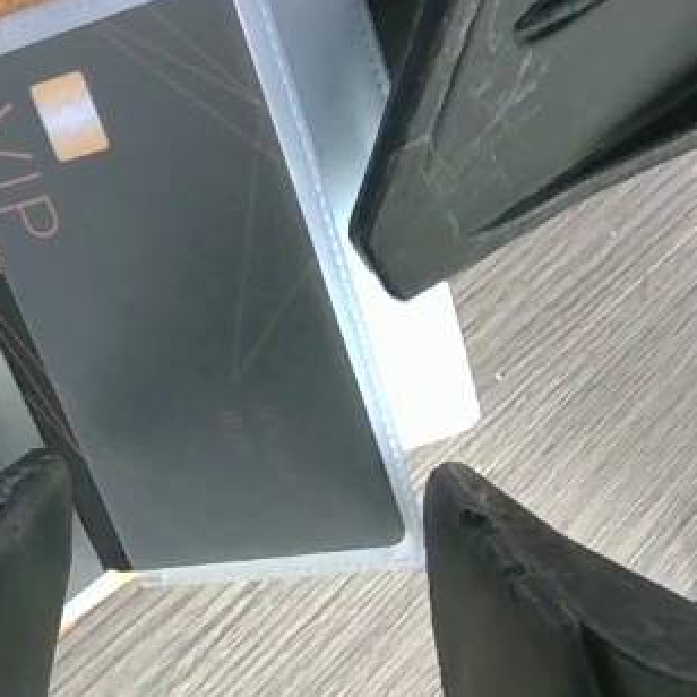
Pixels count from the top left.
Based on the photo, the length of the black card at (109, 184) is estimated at 8.0 centimetres.
